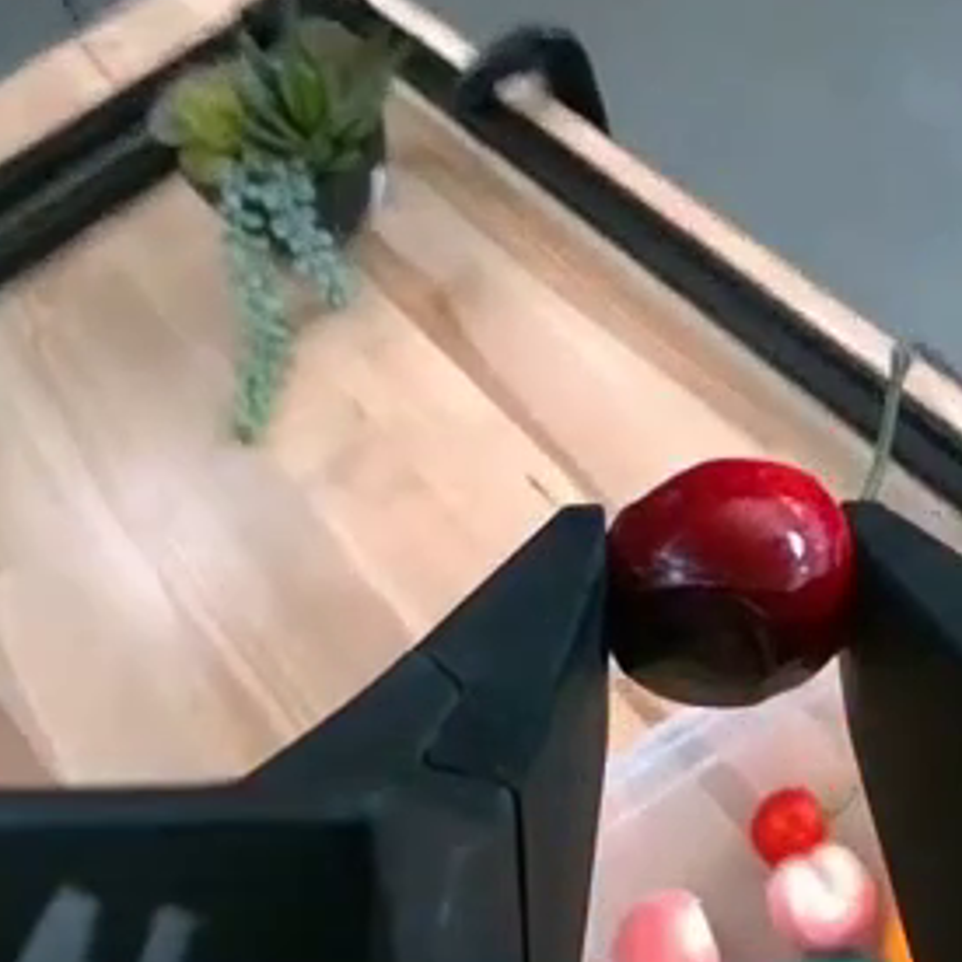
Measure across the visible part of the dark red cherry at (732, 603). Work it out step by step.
True size ≈ 2.1 cm
Endpoints: (732, 460), (732, 704)
Size in the image = 704 - 460 = 244 px
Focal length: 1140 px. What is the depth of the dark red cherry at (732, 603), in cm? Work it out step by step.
Depth = focal length × true size / size in the image = 1140 × 2.1 / 244 = 9.8 cm
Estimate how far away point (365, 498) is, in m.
0.49
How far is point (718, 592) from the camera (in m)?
0.09
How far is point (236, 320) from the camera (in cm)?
56.5
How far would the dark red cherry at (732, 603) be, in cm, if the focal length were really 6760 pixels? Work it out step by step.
Depth = focal length × true size / size in the image = 6760 × 2.1 / 244 = 58.2 cm
